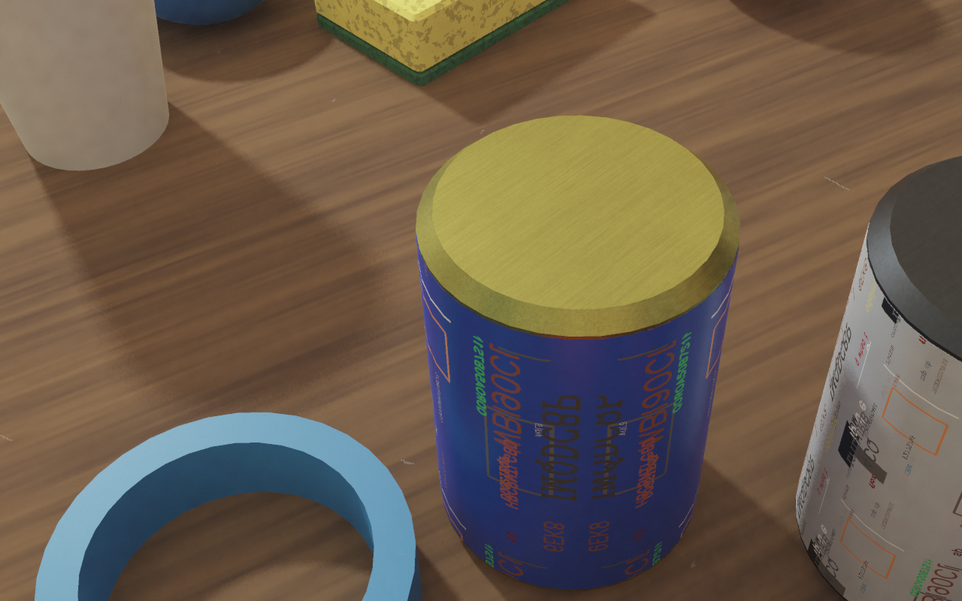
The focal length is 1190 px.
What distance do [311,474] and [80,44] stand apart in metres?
0.183

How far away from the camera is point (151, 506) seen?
0.337 meters

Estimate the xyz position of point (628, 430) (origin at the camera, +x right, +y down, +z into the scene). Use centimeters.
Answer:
(3.4, 3.0, 27.4)

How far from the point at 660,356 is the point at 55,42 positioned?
0.260m

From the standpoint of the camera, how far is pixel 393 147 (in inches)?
18.21

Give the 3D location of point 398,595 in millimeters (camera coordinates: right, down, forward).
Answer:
(-21, 74, 300)

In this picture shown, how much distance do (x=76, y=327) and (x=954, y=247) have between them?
279 mm

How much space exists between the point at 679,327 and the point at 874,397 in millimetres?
52

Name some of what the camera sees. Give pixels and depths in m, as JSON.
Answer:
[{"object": "can", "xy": [573, 342], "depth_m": 0.250}]

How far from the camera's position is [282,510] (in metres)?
0.348

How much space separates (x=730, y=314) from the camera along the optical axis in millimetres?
396

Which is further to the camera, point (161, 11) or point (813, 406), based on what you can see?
point (161, 11)

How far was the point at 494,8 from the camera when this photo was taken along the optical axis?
1.626ft

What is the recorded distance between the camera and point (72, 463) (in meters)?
0.362

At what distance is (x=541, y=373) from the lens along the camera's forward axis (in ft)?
0.848

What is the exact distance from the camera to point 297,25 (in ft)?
1.719

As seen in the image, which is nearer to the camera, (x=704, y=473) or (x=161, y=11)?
(x=704, y=473)

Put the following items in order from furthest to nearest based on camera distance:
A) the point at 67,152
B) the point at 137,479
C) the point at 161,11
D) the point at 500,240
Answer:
the point at 161,11 > the point at 67,152 > the point at 137,479 > the point at 500,240
